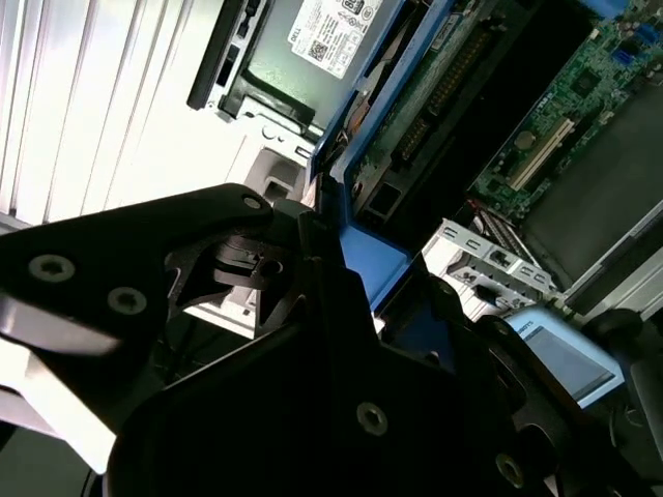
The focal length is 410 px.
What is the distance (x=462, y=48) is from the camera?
0.113 m

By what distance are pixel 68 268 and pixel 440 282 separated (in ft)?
0.337

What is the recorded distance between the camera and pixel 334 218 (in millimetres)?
131

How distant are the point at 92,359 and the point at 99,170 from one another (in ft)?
1.592

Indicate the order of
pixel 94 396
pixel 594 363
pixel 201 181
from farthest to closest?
pixel 594 363 > pixel 201 181 > pixel 94 396

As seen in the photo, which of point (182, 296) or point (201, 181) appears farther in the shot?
point (201, 181)

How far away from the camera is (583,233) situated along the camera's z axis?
1.236ft

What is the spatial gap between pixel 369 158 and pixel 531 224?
378 millimetres

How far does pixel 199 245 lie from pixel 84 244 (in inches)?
0.95

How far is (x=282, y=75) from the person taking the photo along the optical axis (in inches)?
10.67

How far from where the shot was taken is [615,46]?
0.383 meters

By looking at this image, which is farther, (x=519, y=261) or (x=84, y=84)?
(x=84, y=84)

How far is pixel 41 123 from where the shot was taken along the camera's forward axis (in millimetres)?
451

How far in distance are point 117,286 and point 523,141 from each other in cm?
44.4

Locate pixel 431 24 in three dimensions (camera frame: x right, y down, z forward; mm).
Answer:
(32, -71, 129)

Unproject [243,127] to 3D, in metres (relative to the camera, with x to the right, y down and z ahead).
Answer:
(-0.058, -0.080, 0.275)

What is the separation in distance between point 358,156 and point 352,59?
144mm

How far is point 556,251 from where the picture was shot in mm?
403

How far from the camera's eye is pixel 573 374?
23.33 inches

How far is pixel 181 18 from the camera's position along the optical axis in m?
0.396

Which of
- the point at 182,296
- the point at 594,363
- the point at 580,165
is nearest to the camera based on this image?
the point at 182,296

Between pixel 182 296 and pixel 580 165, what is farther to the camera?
pixel 580 165

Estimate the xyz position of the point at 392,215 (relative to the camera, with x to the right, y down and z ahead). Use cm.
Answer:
(2.0, -1.0, 13.3)
